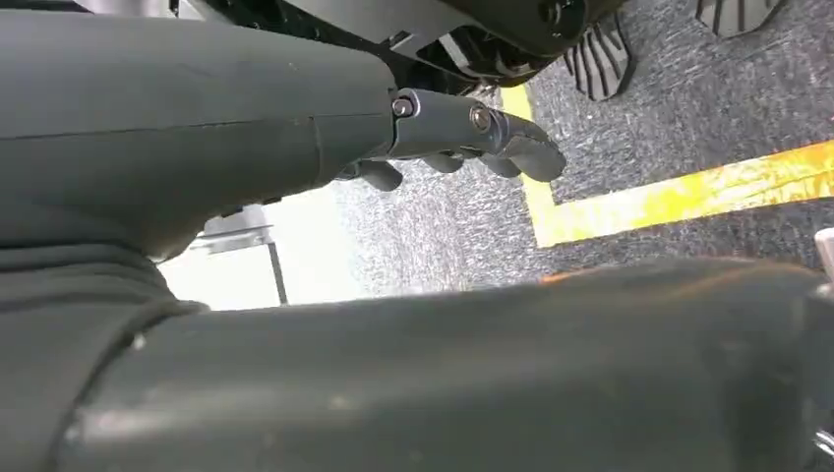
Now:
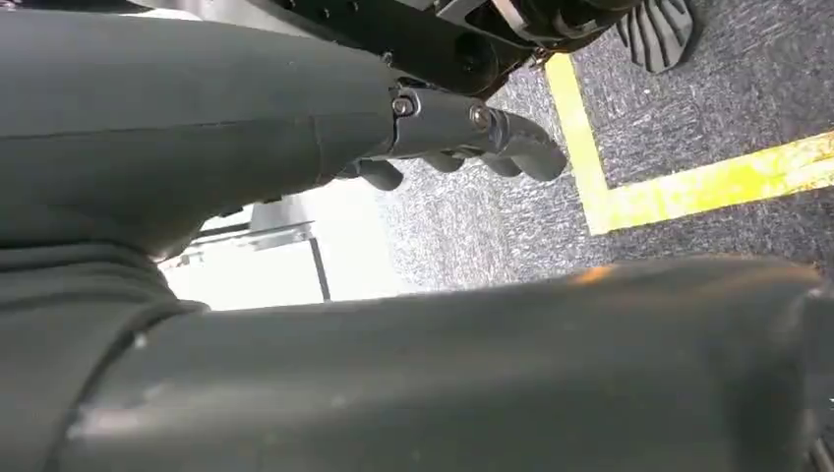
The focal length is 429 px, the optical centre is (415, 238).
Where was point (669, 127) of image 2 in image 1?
[608, 150]
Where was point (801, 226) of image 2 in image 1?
[713, 245]
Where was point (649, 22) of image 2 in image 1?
[591, 54]
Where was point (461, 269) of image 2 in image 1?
[418, 277]
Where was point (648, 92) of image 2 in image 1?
[590, 118]
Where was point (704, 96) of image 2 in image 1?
[637, 125]
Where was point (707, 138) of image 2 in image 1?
[640, 162]
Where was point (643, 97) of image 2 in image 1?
[586, 122]
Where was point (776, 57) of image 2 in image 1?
[695, 95]
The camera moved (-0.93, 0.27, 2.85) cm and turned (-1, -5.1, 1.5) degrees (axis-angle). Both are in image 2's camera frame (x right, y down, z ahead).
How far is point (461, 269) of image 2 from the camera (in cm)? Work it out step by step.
In image 1: (418, 277)
Lens distortion: small
Corrected for the turn = (418, 277) rotated by (1, 5.1, -1.5) degrees = (457, 269)
Disparity in x = 457 - 461 = -4 px, too small to triangulate
Depth ≈ 135.4 cm
